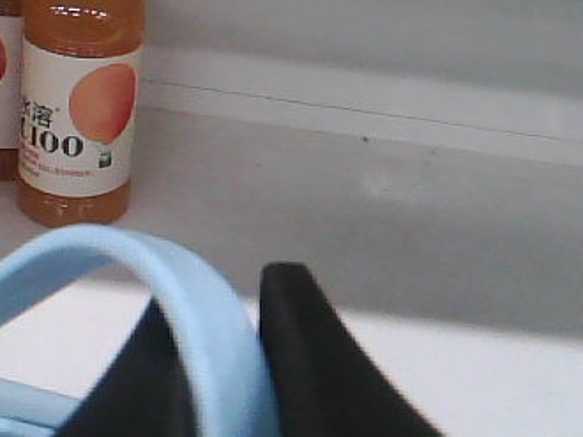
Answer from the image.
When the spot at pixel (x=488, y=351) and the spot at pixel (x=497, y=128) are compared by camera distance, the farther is the spot at pixel (x=497, y=128).
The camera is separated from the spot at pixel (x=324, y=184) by 58 cm.
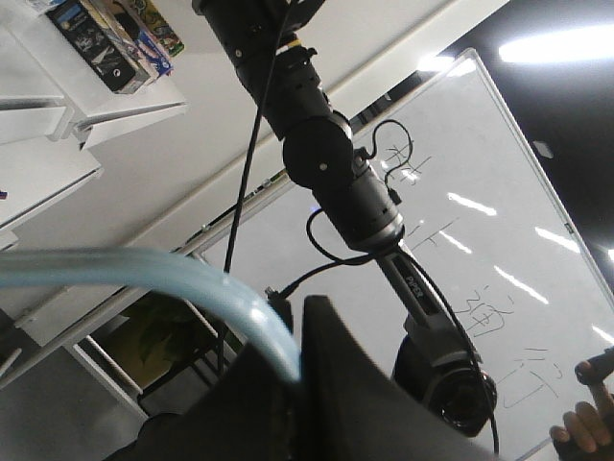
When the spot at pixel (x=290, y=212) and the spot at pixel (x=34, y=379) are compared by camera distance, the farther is the spot at pixel (x=34, y=379).
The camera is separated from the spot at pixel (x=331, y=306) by 11 cm.
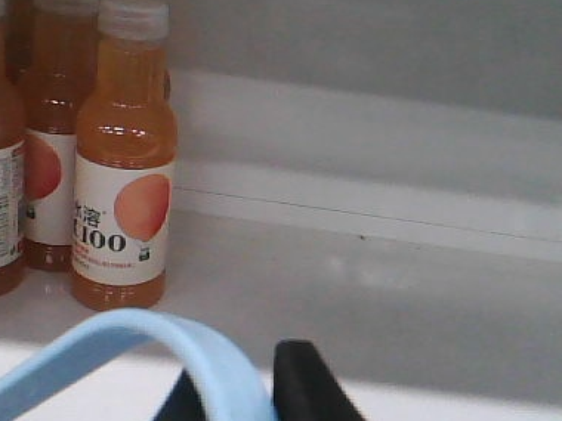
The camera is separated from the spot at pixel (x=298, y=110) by 60 cm.
